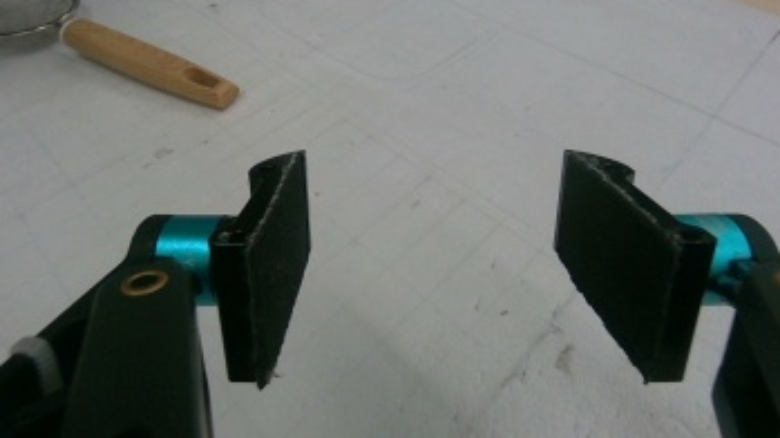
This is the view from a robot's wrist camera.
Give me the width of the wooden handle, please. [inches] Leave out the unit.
0.8
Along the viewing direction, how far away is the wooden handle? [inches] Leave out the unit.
10.8
